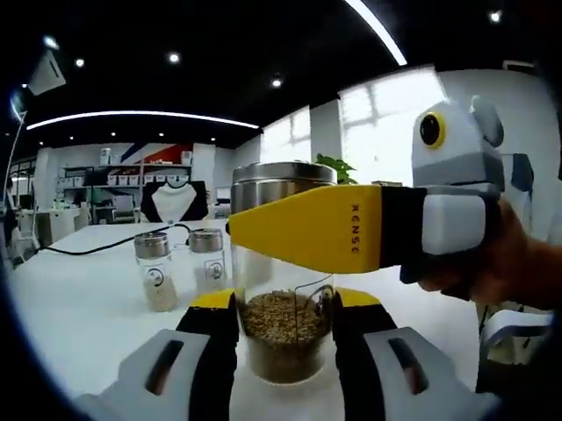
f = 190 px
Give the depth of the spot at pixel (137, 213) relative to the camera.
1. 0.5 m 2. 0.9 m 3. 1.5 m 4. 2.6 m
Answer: 4. 2.6 m
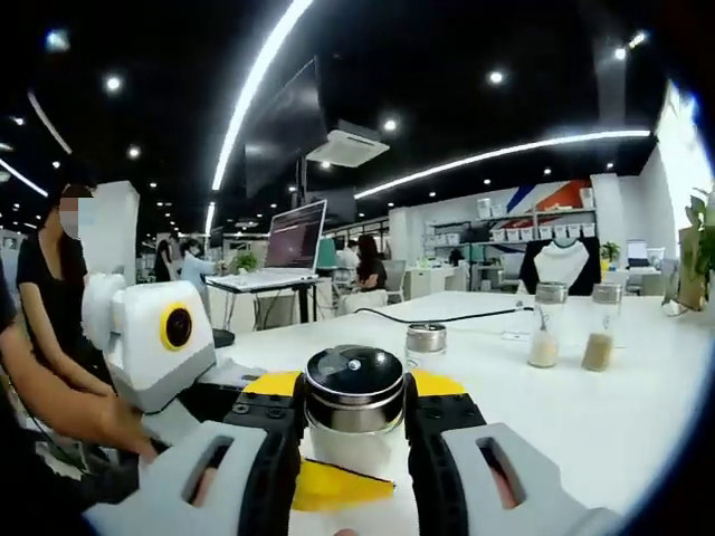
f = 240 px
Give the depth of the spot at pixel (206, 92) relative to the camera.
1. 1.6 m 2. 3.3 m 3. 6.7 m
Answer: 1. 1.6 m
